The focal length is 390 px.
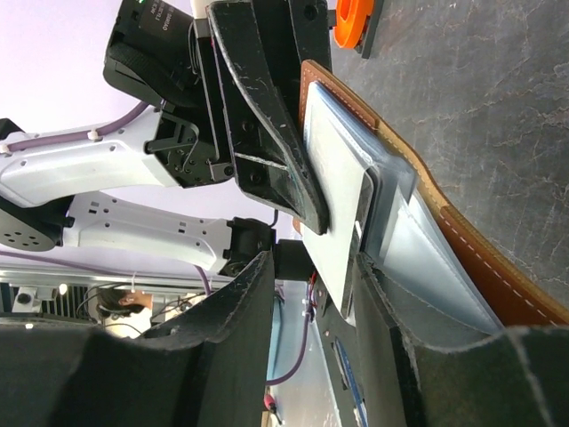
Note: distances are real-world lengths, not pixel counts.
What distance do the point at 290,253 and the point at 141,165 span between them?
277mm

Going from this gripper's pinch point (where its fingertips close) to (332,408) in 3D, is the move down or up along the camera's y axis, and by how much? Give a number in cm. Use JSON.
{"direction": "down", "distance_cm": 21.7}

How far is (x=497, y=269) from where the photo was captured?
9.5 cm

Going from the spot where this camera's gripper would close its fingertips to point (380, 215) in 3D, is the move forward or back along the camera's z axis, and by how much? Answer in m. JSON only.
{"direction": "back", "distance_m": 0.020}

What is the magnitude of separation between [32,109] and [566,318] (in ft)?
2.960

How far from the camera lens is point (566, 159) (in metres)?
0.156

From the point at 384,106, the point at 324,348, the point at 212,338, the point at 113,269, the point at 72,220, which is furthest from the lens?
the point at 113,269

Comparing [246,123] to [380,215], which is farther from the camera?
[246,123]

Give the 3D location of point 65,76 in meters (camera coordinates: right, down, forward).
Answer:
(-0.408, -0.258, 0.753)

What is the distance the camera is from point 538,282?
0.540 ft

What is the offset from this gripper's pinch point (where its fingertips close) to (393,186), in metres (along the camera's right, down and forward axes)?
(0.024, -0.026, -0.027)

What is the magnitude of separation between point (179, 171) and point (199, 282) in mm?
634

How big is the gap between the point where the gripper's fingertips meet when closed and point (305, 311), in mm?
512

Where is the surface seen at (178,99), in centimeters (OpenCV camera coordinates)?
(-7.9, -8.6, 29.6)

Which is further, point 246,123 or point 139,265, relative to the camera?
point 139,265

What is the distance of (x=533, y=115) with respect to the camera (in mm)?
177

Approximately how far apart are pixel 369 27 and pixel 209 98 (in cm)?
29.4

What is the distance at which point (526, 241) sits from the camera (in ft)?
0.573

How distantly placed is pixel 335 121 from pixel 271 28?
0.294 feet

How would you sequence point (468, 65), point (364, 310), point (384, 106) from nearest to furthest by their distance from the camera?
point (364, 310), point (468, 65), point (384, 106)

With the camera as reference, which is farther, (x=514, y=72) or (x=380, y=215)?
(x=514, y=72)

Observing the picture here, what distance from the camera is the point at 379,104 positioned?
40.3 cm

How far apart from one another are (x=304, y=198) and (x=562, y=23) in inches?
5.65

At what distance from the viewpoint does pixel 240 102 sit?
0.210m

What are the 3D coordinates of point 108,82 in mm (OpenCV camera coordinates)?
(-128, -96, 293)

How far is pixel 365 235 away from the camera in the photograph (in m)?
0.136

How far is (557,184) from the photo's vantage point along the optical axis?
15.9 cm
